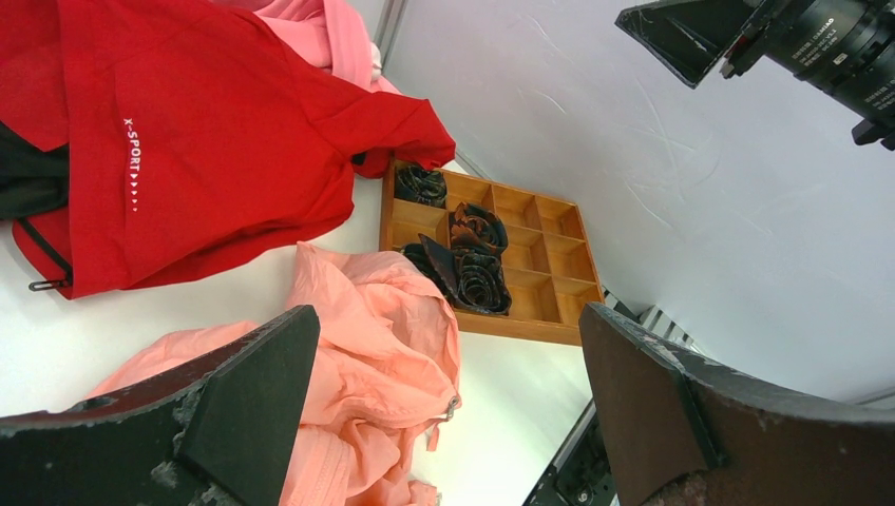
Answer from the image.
The fabric located at (215, 141): left or right of the hand? Left
Distance the end effector must still advance to draw level with the fabric located at (215, 141)? ~12.4 in
